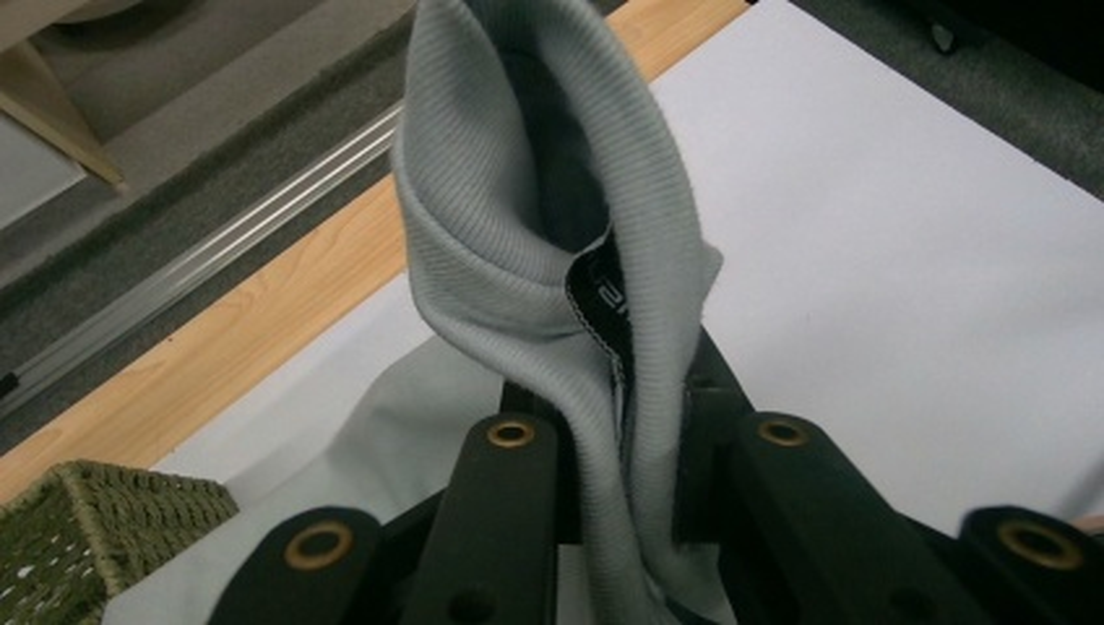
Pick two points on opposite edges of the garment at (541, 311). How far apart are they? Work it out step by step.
Real size ≈ 4.0 cm
Edge pixels: (433, 327), (706, 287)
Apparent size = sqrt((706 - 433)^2 + (327 - 287)^2) = 276 px
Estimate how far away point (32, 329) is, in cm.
113.0
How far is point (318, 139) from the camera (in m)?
1.244
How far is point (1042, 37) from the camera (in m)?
1.061
